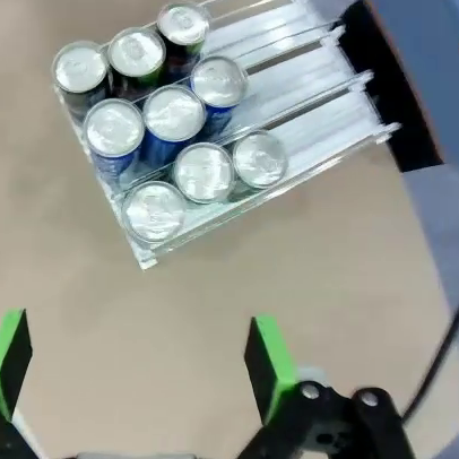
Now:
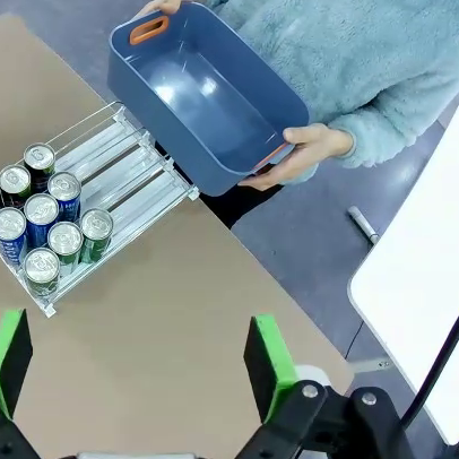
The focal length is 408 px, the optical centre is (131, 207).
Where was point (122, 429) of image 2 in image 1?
[202, 437]
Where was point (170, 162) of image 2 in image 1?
[362, 79]
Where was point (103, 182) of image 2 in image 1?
[264, 84]
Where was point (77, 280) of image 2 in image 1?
[199, 224]
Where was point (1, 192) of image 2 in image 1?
[110, 71]
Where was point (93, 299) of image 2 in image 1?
[215, 255]
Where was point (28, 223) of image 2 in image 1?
[147, 133]
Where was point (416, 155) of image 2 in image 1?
out of view
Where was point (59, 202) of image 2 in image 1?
[204, 107]
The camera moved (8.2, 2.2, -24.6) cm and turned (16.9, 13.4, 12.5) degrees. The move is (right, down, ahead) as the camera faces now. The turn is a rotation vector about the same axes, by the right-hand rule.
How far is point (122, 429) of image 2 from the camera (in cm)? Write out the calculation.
Match in image 1: (202, 437)
Lens distortion: too large to triangulate
Estimated depth ≈ 61.4 cm
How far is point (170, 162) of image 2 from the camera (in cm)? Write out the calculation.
Match in image 1: (362, 79)
Lens distortion: too large to triangulate
Estimated depth ≈ 81.7 cm
